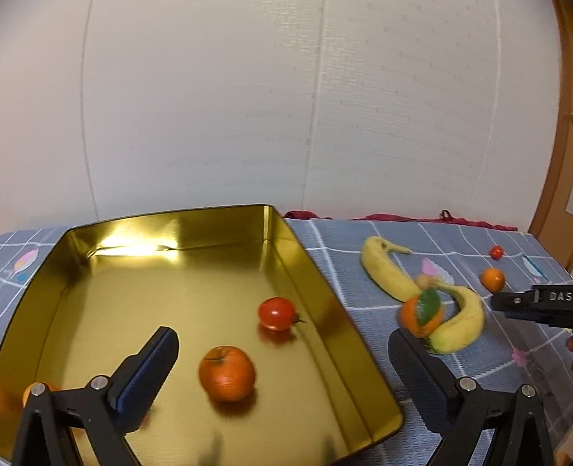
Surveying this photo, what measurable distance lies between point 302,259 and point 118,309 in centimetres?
18.8

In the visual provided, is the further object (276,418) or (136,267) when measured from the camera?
(136,267)

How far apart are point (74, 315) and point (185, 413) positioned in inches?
6.37

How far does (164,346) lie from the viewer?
0.09 m

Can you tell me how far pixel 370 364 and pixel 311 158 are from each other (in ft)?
1.07

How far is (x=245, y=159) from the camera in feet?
1.24

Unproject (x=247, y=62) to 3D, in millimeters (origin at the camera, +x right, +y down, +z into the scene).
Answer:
(-55, -249, 302)

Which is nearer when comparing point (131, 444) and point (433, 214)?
point (131, 444)

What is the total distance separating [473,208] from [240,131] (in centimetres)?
52.8

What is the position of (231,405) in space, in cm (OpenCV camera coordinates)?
(-3.8, 11.8, 14.1)

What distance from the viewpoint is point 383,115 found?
1.186 feet

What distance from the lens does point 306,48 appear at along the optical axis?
30.0 cm

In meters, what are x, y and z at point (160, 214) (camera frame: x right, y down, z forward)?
(-0.147, -0.024, 0.269)

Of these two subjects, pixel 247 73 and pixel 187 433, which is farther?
pixel 247 73

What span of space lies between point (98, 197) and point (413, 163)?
574 millimetres

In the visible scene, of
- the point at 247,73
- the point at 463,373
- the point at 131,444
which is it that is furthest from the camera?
the point at 247,73

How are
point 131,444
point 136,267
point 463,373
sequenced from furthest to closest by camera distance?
point 136,267, point 463,373, point 131,444

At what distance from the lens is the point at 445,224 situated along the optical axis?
43.3 cm

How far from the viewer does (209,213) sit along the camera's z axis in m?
0.29

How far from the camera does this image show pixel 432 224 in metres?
0.42

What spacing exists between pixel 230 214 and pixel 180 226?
0.06 meters

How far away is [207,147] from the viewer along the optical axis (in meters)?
0.36

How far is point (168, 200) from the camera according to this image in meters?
0.39
